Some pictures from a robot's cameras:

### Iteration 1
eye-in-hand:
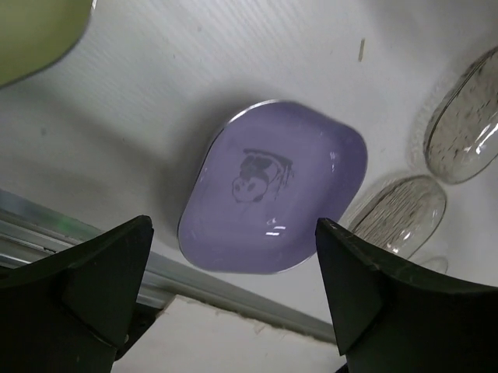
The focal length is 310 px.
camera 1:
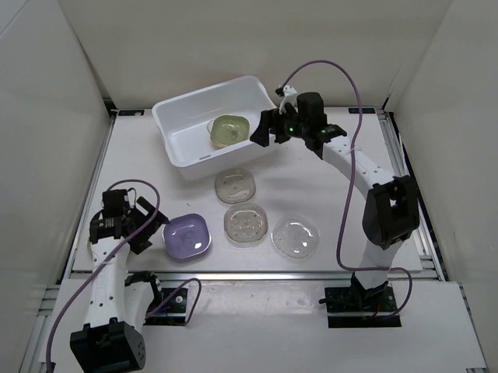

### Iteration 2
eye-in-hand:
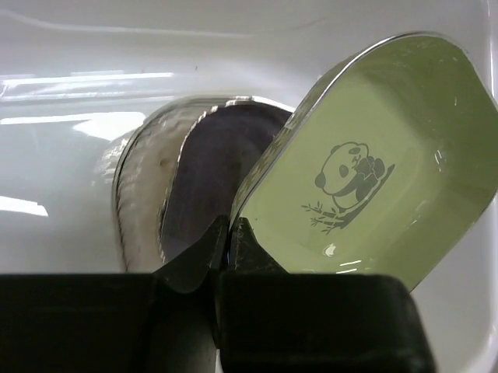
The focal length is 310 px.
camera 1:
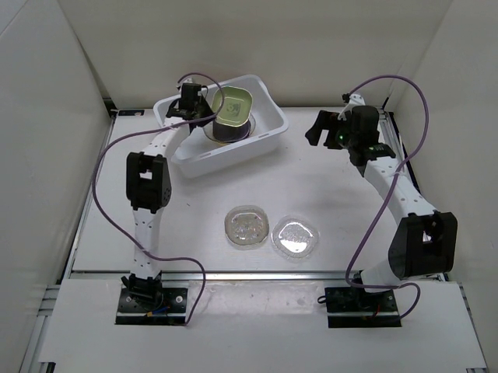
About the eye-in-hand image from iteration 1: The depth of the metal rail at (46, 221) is 8 inches.

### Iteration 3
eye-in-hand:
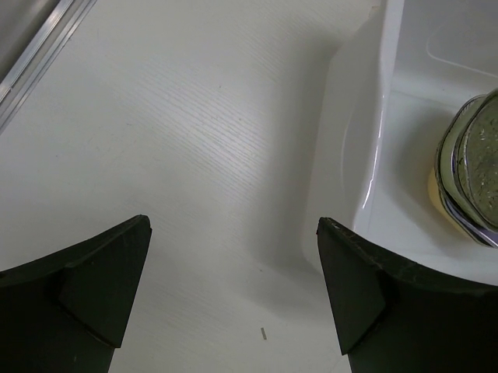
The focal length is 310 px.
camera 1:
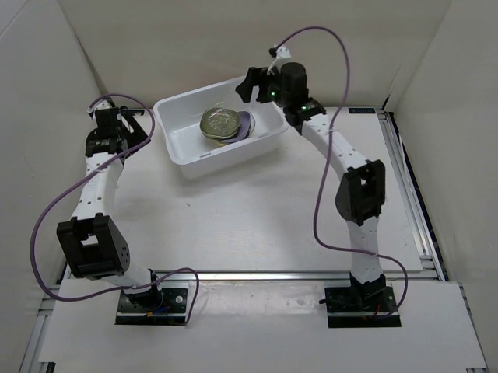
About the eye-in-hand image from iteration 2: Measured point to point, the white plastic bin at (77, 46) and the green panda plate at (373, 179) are 8 inches apart.
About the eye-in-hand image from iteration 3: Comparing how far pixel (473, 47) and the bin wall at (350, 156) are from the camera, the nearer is the bin wall at (350, 156).
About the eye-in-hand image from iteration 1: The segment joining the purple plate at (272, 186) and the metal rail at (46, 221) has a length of 7 inches.
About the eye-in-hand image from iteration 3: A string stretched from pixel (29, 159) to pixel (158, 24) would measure 8 inches.
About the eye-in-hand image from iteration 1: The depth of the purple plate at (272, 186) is 10 inches.
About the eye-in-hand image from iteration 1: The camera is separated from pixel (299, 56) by 9 inches.
